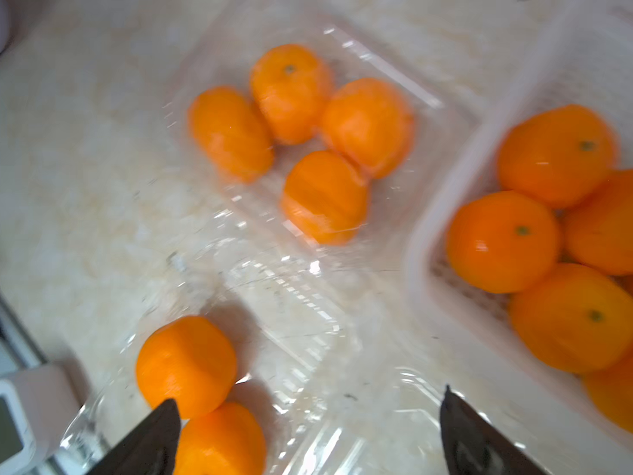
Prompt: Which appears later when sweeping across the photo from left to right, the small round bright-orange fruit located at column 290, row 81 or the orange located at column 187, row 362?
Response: the small round bright-orange fruit

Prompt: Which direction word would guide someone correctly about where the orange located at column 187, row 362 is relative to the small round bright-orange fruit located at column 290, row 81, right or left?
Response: left

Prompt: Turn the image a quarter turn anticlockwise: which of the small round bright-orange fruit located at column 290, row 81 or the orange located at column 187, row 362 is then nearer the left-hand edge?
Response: the small round bright-orange fruit

